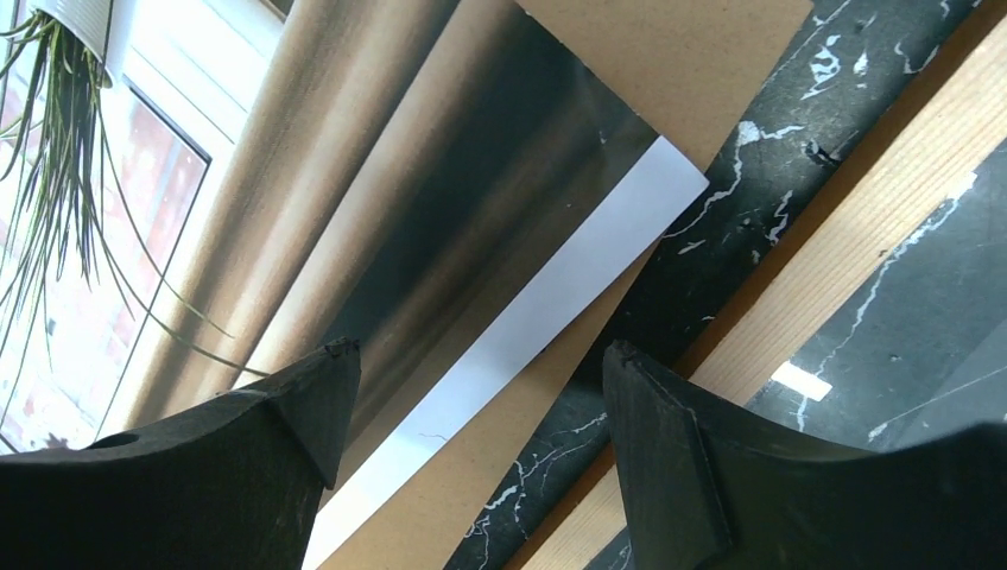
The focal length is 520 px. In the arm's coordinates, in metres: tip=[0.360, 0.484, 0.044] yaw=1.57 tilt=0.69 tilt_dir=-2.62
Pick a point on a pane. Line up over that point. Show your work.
Pane: at (61, 400)
Where the gripper would land: (499, 331)
Gap right in the picture ~ -0.255 m
Gap up in the picture ~ -0.075 m
Picture right, in the arm's axes = (cos(yaw), sin(yaw)) = (cos(1.57), sin(1.57)) = (0.001, 1.000)
Picture up, in the arm's axes = (-sin(yaw), cos(yaw)) = (-1.000, 0.001)
Move = gap right * picture right + gap up * picture up = -0.255 * (0.001, 1.000) + (-0.075) * (-1.000, 0.001) = (0.075, -0.255) m
Target = tip + move = (0.360, 0.484) + (0.075, -0.255) = (0.435, 0.229) m
Distance to move = sqrt(0.075**2 + (-0.255)**2) = 0.266 m
Lined up before moving (within 0.02 m)? 0.266 >= 0.02, so no
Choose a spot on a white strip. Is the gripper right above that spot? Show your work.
White strip: at (791, 377)
Where the gripper would land: (499, 331)
Gap right in the picture ~ 0.084 m
Gap up in the picture ~ -0.003 m
Picture right, in the arm's axes = (cos(yaw), sin(yaw)) = (cos(1.57), sin(1.57)) = (0.001, 1.000)
Picture up, in the arm's axes = (-sin(yaw), cos(yaw)) = (-1.000, 0.001)
Move = gap right * picture right + gap up * picture up = 0.084 * (0.001, 1.000) + (-0.003) * (-1.000, 0.001) = (0.003, 0.084) m
Target = tip + move = (0.360, 0.484) + (0.003, 0.084) = (0.363, 0.568) m
Distance to move = sqrt(0.003**2 + 0.084**2) = 0.084 m
Lined up (within 0.02 m)? 0.084 >= 0.02, so no
